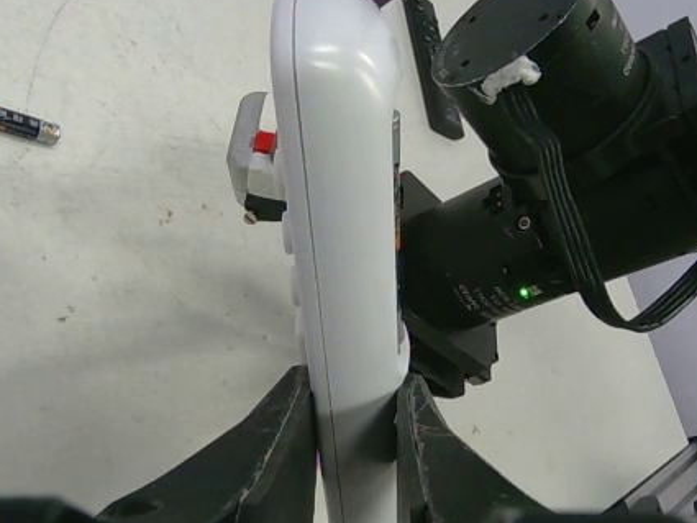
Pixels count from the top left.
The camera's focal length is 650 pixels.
In camera coordinates, the spot at (38, 125) has a depth of 303 millimetres.
Depth-wise, of the round black motor cap at (522, 27) and the small green light at (525, 292), the nearer is the round black motor cap.
The spot at (341, 443) appears at a camera distance of 97 millimetres.
